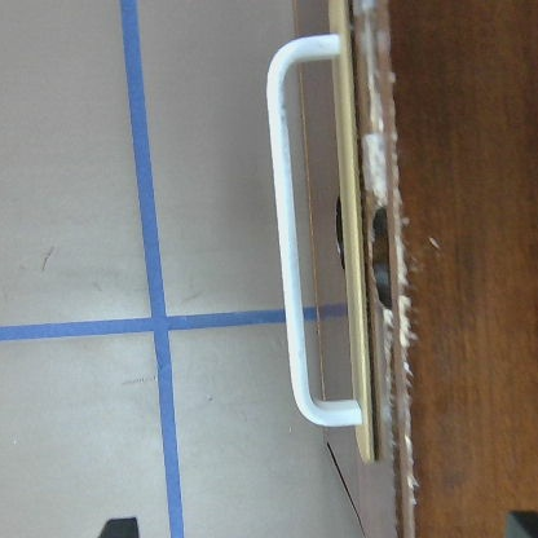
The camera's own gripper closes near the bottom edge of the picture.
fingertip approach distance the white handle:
3.8 in
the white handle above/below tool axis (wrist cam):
Up: 6.0 in
